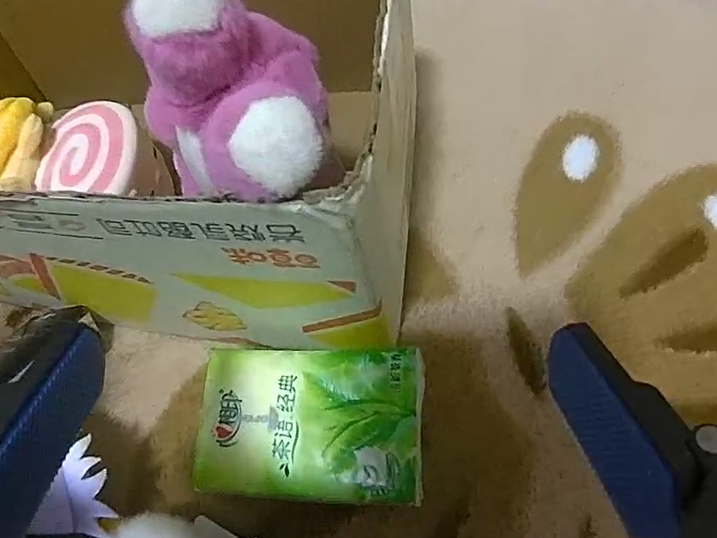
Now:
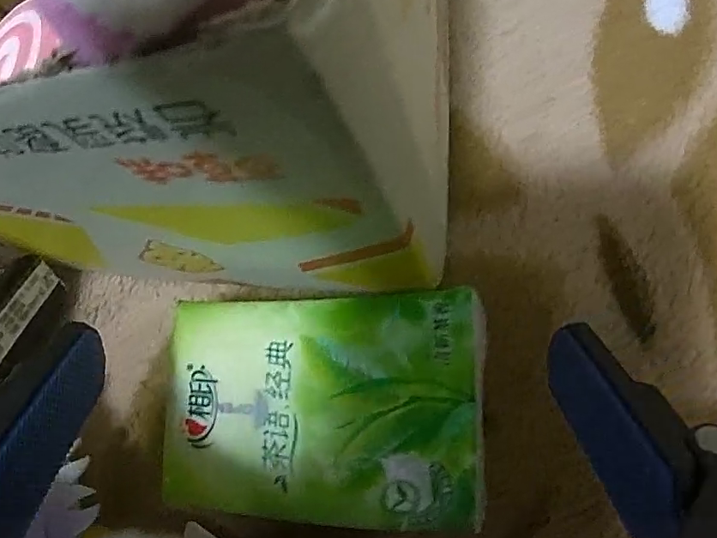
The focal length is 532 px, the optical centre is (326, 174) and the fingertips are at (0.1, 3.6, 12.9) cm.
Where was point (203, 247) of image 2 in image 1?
[240, 309]
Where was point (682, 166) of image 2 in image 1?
[574, 275]
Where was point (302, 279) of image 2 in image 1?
[299, 338]
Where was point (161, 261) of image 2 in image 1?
[200, 319]
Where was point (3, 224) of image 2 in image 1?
[78, 279]
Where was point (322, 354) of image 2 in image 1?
[317, 383]
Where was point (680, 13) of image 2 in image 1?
[589, 163]
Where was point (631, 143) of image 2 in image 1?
[537, 259]
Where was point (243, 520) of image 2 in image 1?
[248, 504]
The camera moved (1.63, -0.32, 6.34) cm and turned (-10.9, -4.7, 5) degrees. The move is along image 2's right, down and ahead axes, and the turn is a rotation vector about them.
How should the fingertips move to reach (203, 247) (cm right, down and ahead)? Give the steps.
In image 1: (240, 309)
Lens distortion: small
Corrected for the turn = (240, 309) rotated by (10.9, 4.7, -5) degrees = (294, 209)
Disparity in x = 294 - 203 = 91 px
Pixels from centre = 294 - 326 = -32 px
Depth = (focal length * move right - pixels from centre * move ahead) / disparity = (532 * 1.63 - (-32) * 6.34) / 91 = (867.16 - (-202.88)) / 91 = 1070.04 / 91 = 11.8 cm
Right of the camera = (x - centre x) * depth / focal length = (203 - 326) * 11.8 / 532 = -2.7 cm
Down from the camera = (y - centre y) * depth / focal length = (247 - 174) * 11.8 / 532 = 1.6 cm
Offset = (right, down, depth) - fingertips = (-2.7, 1.6, 11.8) - (0.1, 3.6, 12.9) = (-2.8, -2.0, -1.1) cm
Between the fingers? no
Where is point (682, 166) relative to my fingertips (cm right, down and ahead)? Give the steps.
In image 1: (574, 275)
Lens distortion: too large to triangulate
Estimated depth: about 12.7 cm
Right of the camera: about 10.2 cm
Down from the camera: about -0.3 cm
Offset = (right, down, depth) - fingertips = (10.2, -0.3, 12.7) - (0.1, 3.6, 12.9) = (10.1, -3.9, -0.2) cm
Between the fingers? no
